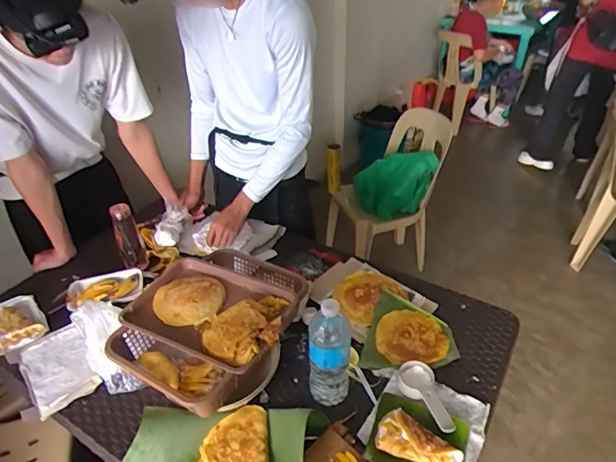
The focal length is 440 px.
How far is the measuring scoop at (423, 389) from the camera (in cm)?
87.5
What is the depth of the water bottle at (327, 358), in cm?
83.4
